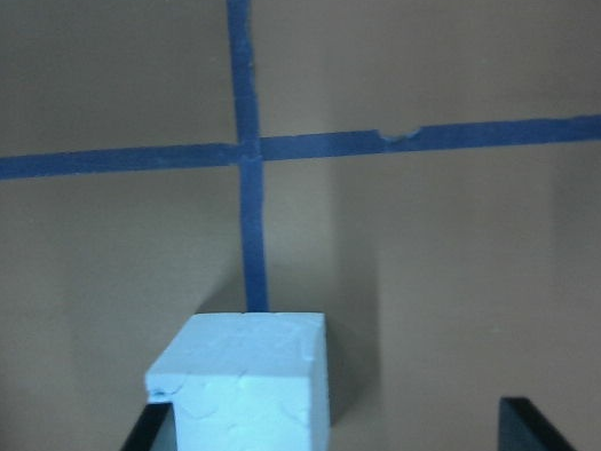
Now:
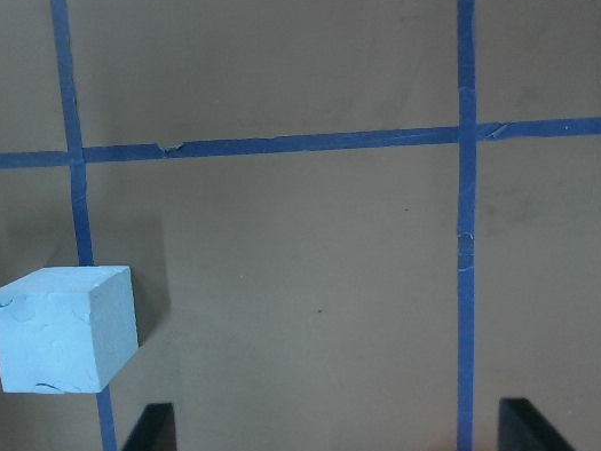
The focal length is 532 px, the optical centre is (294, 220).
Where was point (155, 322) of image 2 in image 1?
[356, 395]
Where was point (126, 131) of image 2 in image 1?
[330, 111]
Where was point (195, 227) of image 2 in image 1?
[430, 257]
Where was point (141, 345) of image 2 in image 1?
[335, 425]
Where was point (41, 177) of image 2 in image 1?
[196, 184]
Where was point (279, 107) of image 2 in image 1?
[586, 68]
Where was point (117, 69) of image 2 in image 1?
[320, 14]
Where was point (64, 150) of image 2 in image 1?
[233, 142]
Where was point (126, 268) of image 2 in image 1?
[321, 317]
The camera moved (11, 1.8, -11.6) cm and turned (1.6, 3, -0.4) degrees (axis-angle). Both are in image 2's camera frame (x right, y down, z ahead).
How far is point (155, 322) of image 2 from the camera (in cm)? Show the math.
Same point in image 1: (356, 395)
Lens distortion: small
Corrected for the turn = (356, 395) rotated by (-1.6, -3, 0.4) degrees = (327, 411)
Parallax in x = 327 - 155 = 172 px
Pixels from centre = 327 - 294 = 33 px
Depth = (focal length * move right - pixels from centre * move ahead) / parallax = (532 * 11 - 33 * (-11.6)) / 172 = (5852 - (-382.8)) / 172 = 6234.8 / 172 = 36.2 cm
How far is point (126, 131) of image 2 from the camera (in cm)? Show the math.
Same point in image 1: (330, 111)
Lens distortion: small
Corrected for the turn = (330, 111) rotated by (-1.6, -3, 0.4) degrees = (303, 127)
Parallax in x = 303 - 126 = 177 px
Pixels from centre = 303 - 294 = 9 px
Depth = (focal length * move right - pixels from centre * move ahead) / parallax = (532 * 11 - 9 * (-11.6)) / 177 = (5852 - (-104.4)) / 177 = 5956.4 / 177 = 33.7 cm
